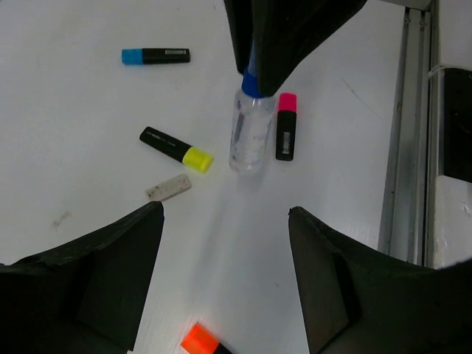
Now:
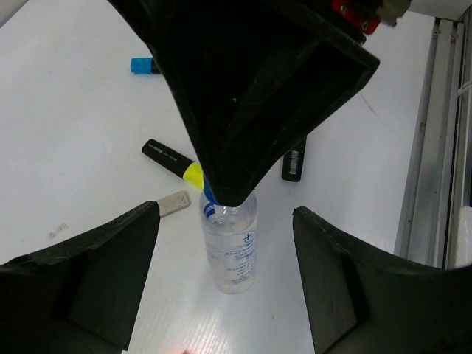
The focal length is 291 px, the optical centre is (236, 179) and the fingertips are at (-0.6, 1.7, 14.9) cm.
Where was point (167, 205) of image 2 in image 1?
[169, 188]
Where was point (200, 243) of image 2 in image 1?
[203, 222]
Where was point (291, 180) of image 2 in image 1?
[285, 159]
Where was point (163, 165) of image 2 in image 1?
[162, 151]
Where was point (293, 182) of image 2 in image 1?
[286, 161]
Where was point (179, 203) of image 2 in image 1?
[181, 185]
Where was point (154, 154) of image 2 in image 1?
[152, 141]
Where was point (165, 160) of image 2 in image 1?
[164, 146]
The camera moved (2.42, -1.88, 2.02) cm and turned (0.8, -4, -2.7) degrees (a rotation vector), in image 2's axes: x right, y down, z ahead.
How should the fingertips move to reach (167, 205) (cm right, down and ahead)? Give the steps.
In image 1: (169, 188)
Lens distortion: small
Corrected for the turn = (169, 188) rotated by (-0.8, 4, 2.7) degrees = (190, 189)
Disparity in x = 190 − 167 = 23 px
Pixels from centre = 190 − 236 = -46 px
Depth = (focal length × move right − pixels from centre × move ahead) ÷ disparity = (291 × 2.42 − (-46) × 2.02) ÷ 23 = (704.22 − (-92.92)) ÷ 23 = 797.14 ÷ 23 = 34.7 cm
Right of the camera = (x − centre x) × depth ÷ focal length = (167 − 236) × 34.7 ÷ 291 = -8.2 cm
Down from the camera = (y − centre y) × depth ÷ focal length = (205 − 179) × 34.7 ÷ 291 = 3.1 cm
Offset = (right, down, depth) − fingertips = (-8.2, 3.1, 34.7) − (-0.6, 1.7, 14.9) = (-7.6, 1.4, 19.8) cm
Between the fingers? no
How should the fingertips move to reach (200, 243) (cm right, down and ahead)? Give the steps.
In image 1: (203, 222)
Lens distortion: small
Corrected for the turn = (203, 222) rotated by (-0.8, 4, 2.7) degrees = (221, 225)
Disparity in x = 221 − 200 = 21 px
Pixels from centre = 221 − 236 = -15 px
Depth = (focal length × move right − pixels from centre × move ahead) ÷ disparity = (291 × 2.42 − (-15) × 2.02) ÷ 21 = (704.22 − (-30.3)) ÷ 21 = 734.52 ÷ 21 = 35.0 cm
Right of the camera = (x − centre x) × depth ÷ focal length = (200 − 236) × 35.0 ÷ 291 = -4.3 cm
Down from the camera = (y − centre y) × depth ÷ focal length = (243 − 179) × 35.0 ÷ 291 = 7.7 cm
Offset = (right, down, depth) − fingertips = (-4.3, 7.7, 35.0) − (-0.6, 1.7, 14.9) = (-3.7, 6.0, 20.1) cm
Between the fingers? no
